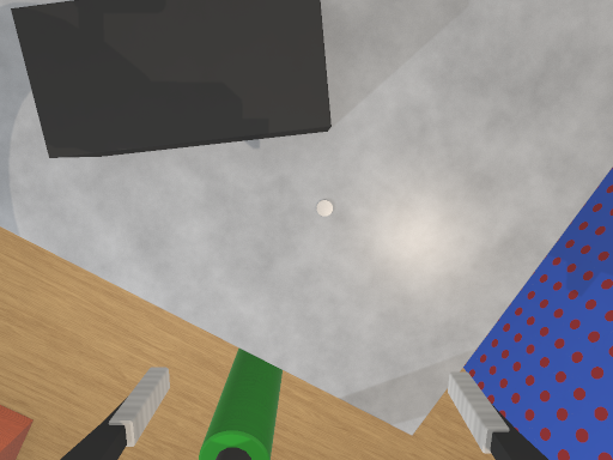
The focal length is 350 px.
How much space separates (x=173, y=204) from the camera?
15.55 inches

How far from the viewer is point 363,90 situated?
1.199 feet

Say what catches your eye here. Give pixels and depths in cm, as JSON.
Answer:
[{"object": "coin", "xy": [325, 207], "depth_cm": 39.1}, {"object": "box", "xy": [173, 72], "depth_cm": 28.8}]

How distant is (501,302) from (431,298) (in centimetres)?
8.1

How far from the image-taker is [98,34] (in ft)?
0.929

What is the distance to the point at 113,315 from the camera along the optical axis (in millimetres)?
1200

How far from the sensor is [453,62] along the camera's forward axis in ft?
1.175

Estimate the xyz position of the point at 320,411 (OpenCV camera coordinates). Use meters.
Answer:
(0.049, 0.647, 1.266)

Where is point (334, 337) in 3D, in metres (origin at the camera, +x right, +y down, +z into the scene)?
(0.034, 0.129, 0.427)

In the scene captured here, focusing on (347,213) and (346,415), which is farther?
(346,415)

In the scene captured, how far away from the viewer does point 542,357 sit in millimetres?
653

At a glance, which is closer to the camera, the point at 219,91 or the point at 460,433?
the point at 219,91

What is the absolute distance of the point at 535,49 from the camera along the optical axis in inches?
13.94

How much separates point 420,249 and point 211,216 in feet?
0.783

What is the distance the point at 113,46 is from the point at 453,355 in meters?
0.470

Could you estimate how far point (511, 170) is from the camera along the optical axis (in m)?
0.380

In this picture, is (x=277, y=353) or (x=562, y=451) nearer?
(x=277, y=353)

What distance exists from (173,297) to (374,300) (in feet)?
0.777
